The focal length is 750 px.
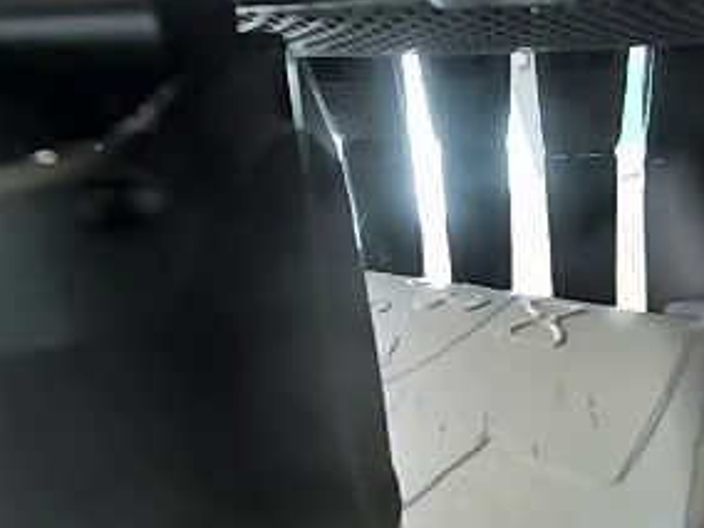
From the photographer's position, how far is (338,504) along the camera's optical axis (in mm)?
63

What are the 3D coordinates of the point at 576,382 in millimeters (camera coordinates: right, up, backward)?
(28, -15, -93)

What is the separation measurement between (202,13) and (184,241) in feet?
0.053

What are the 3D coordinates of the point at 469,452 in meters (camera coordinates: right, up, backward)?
(0.015, -0.024, -0.096)

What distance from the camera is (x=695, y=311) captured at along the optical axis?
91 millimetres

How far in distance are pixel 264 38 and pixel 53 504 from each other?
35 millimetres

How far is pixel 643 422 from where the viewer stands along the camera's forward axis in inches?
3.41

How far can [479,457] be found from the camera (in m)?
0.095

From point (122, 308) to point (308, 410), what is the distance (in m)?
0.017

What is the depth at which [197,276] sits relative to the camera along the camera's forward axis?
50mm

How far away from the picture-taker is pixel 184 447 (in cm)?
5.2

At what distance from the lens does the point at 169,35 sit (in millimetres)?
52

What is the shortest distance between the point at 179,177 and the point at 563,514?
0.062 metres

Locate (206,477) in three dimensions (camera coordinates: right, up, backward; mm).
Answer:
(-9, -14, -53)

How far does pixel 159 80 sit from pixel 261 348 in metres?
0.019

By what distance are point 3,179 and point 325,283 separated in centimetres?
2.4

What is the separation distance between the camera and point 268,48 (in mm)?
61

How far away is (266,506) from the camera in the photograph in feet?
0.185
